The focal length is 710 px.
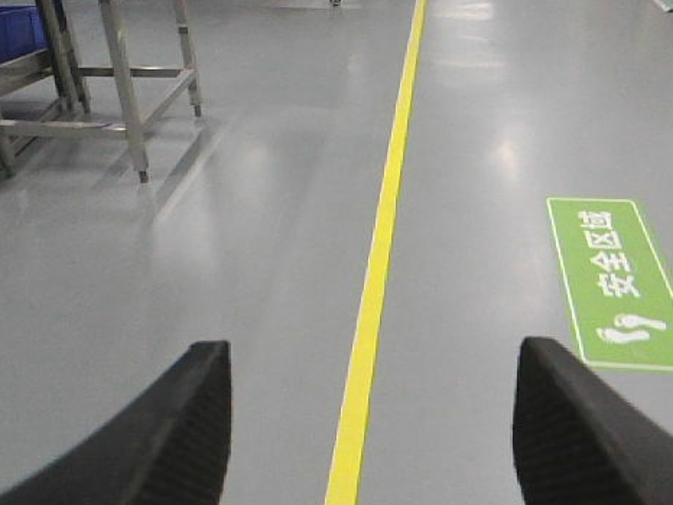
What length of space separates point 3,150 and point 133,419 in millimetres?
2595

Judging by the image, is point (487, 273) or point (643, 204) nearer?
point (487, 273)

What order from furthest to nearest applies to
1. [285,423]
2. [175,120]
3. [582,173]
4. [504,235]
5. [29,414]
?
1. [175,120]
2. [582,173]
3. [504,235]
4. [29,414]
5. [285,423]

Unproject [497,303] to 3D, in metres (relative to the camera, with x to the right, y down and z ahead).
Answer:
(0.407, 0.129, 1.794)

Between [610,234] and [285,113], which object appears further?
[285,113]

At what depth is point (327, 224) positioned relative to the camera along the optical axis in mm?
2018

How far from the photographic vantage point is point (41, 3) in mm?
2697

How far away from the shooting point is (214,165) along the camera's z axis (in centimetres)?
249.4

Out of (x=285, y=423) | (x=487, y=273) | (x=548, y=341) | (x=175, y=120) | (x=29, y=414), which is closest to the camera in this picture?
(x=548, y=341)

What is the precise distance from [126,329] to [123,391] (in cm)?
21.3

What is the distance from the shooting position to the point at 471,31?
3.692m

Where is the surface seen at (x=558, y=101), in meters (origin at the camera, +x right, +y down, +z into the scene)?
(0.908, -0.619, 2.863)

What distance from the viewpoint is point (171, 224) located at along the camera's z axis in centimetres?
216.9

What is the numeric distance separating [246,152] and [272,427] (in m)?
1.390

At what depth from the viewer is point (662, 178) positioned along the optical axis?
2.297 meters

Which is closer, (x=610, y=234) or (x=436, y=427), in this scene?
(x=436, y=427)

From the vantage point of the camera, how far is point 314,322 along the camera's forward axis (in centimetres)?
164.4

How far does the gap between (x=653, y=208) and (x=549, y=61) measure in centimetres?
135.3

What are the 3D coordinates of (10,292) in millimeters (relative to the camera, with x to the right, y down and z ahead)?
(-842, 101, 1920)

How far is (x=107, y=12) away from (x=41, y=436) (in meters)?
1.245

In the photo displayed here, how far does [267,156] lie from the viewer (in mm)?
2532

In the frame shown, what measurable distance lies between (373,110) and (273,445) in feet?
5.832

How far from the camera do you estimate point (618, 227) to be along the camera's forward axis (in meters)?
2.064
